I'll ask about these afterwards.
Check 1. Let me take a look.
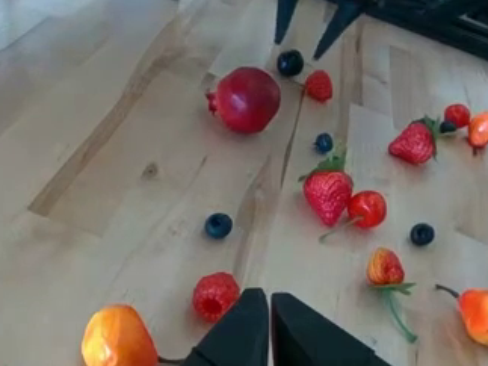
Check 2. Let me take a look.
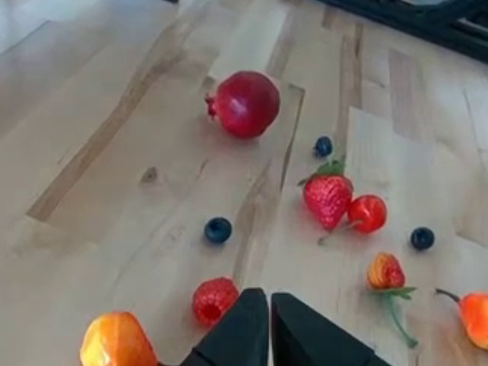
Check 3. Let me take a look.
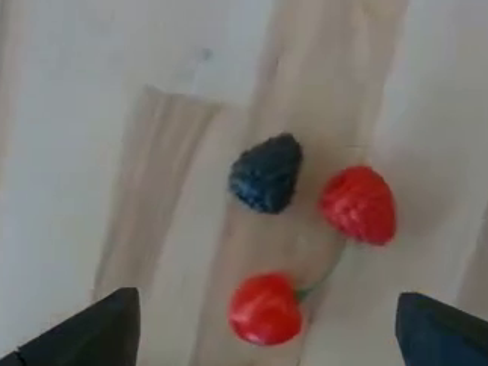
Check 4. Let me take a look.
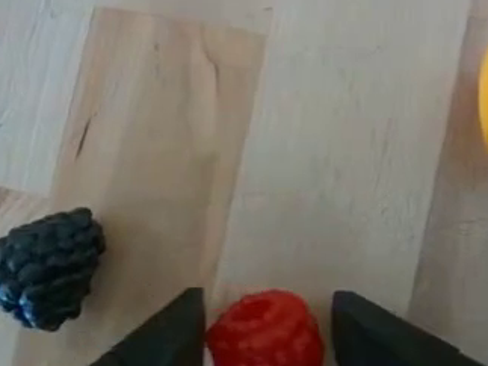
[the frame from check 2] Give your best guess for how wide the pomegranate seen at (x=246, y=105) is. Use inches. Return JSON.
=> {"value_in": 1.9}
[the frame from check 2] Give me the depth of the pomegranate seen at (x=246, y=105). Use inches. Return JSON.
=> {"value_in": 13.9}
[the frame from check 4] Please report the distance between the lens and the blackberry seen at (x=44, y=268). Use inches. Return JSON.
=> {"value_in": 3.8}
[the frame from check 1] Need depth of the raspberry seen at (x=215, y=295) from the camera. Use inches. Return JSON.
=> {"value_in": 9.9}
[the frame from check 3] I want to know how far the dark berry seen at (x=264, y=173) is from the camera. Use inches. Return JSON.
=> {"value_in": 6.3}
